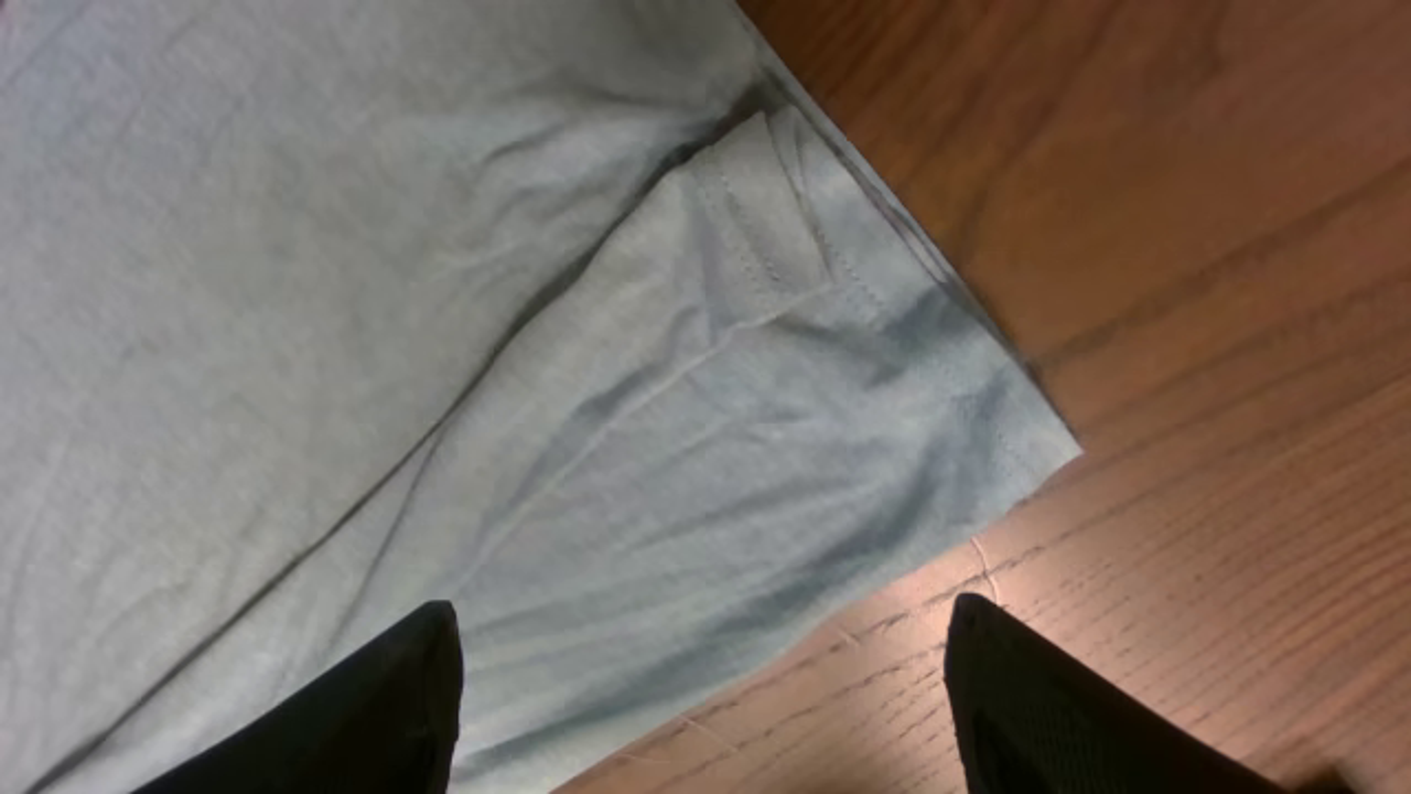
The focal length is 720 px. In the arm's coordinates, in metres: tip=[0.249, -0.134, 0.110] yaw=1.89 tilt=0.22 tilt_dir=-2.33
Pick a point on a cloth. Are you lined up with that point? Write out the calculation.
Cloth: pixel (444, 351)
Spot straight below the gripper: (744, 416)
Gap right in the picture ≈ -0.092 m
Gap up in the picture ≈ 0.017 m
Picture right, in the arm's axes = (cos(yaw), sin(yaw)) = (cos(1.89), sin(1.89)) = (-0.314, 0.949)
Picture up, in the arm's axes = (-sin(yaw), cos(yaw)) = (-0.949, -0.314)
Move = gap right × picture right + gap up × picture up = -0.092 × (-0.314, 0.949) + 0.017 × (-0.949, -0.314) = (0.013, -0.093) m
Target = tip + move = (0.249, -0.134) + (0.013, -0.093) = (0.262, -0.227) m
Length of the move = √(0.013² + (-0.093)²) = 0.094 m
Lined up (within 0.02 m)? 0.094 ≥ 0.02, so no
